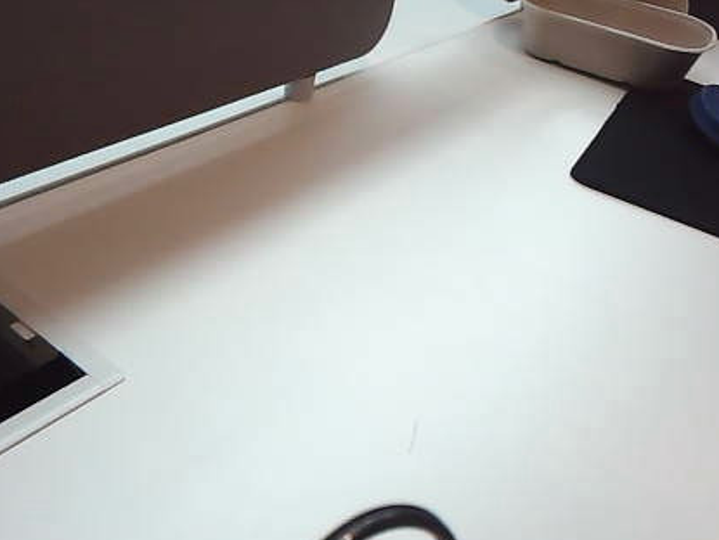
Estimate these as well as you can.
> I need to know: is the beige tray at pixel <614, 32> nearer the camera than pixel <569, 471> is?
nope
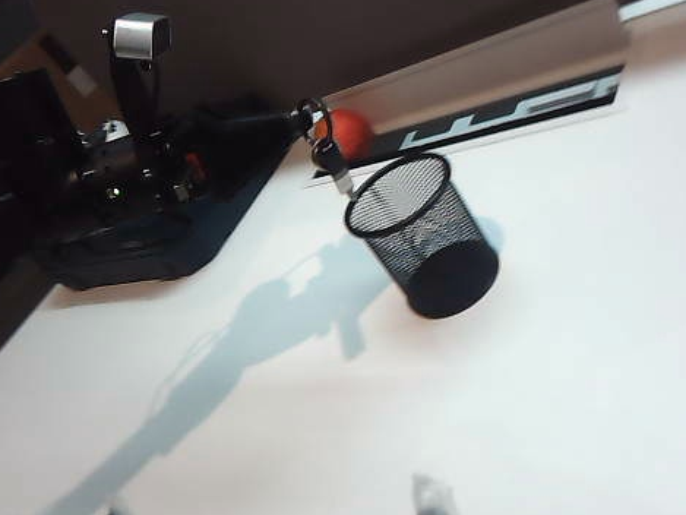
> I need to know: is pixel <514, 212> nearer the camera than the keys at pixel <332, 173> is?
nope
